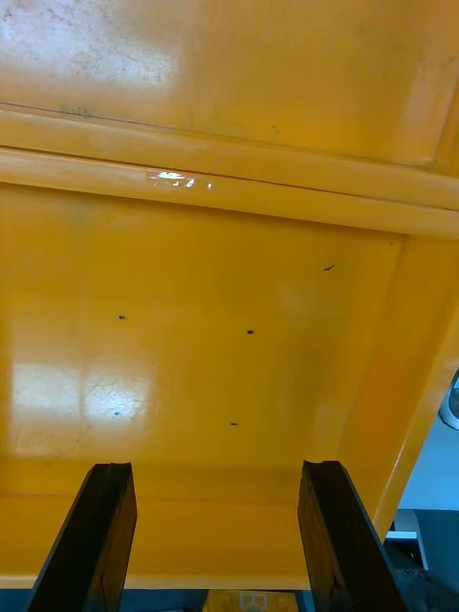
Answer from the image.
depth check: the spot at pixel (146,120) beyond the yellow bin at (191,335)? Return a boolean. False
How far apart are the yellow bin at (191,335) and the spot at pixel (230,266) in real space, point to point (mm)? About 60 mm, straight-line.
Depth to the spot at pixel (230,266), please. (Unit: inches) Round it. Estimated at 10 in.
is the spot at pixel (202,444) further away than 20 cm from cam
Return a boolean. True
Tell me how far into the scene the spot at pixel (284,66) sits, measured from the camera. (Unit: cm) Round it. 22 cm or so.
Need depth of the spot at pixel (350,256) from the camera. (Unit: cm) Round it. The depth is 27 cm.
